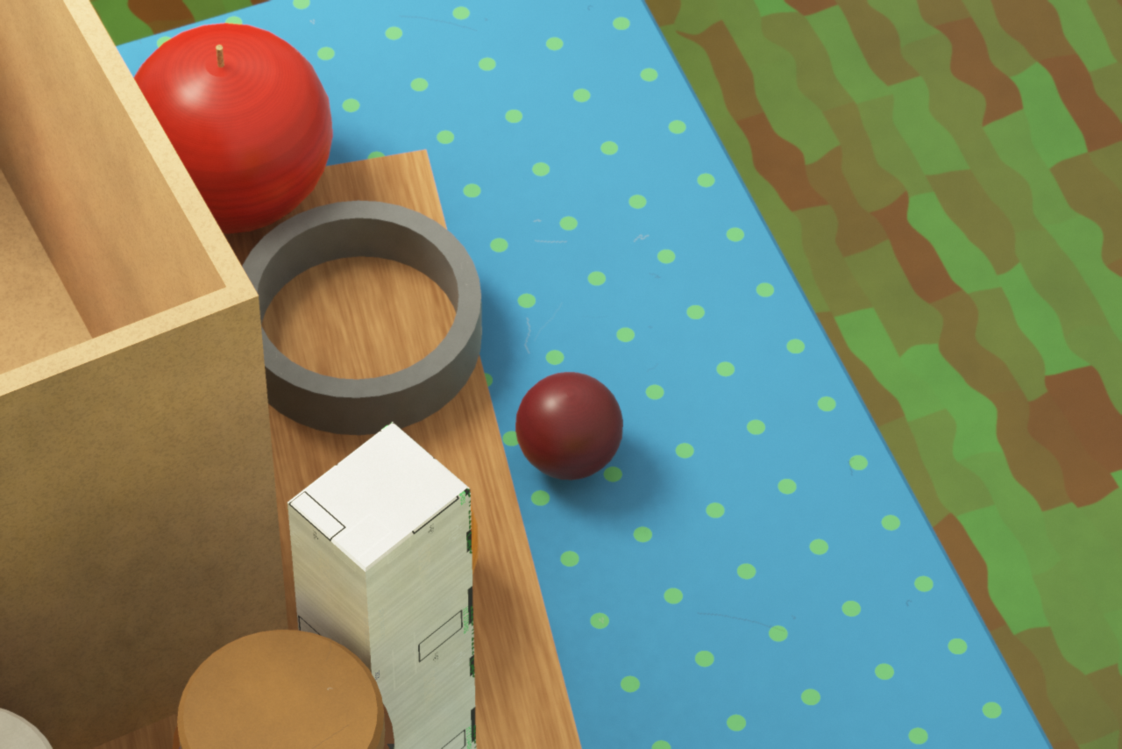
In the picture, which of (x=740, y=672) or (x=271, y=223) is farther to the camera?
(x=271, y=223)

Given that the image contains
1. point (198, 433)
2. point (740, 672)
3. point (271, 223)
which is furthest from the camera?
point (271, 223)

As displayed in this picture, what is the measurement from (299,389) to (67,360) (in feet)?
0.803

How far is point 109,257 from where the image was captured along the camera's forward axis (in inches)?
58.76

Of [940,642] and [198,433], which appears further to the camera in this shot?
[940,642]

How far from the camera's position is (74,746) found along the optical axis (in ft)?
4.841

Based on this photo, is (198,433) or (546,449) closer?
(198,433)

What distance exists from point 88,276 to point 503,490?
17.3 centimetres

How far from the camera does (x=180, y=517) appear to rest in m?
1.398

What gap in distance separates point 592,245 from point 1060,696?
73.5 cm

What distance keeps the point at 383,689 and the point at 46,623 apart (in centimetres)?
13.0

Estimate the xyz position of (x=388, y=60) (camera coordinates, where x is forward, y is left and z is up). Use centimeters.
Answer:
(167.1, 6.9, 12.6)

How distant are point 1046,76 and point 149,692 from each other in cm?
117.7

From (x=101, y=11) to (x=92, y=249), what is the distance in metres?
1.056

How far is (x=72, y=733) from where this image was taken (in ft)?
4.818

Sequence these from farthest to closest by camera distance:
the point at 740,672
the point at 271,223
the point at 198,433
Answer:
the point at 271,223 > the point at 740,672 > the point at 198,433

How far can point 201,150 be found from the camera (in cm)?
156.3

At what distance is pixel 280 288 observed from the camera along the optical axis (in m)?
1.602

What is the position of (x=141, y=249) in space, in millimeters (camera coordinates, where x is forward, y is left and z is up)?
(1432, 144, 43)

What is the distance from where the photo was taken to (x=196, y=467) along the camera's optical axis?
1.381m

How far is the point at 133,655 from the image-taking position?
1449 mm

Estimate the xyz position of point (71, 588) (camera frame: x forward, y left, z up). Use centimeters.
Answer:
(140.0, 16.4, -7.1)

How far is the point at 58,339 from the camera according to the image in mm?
1584
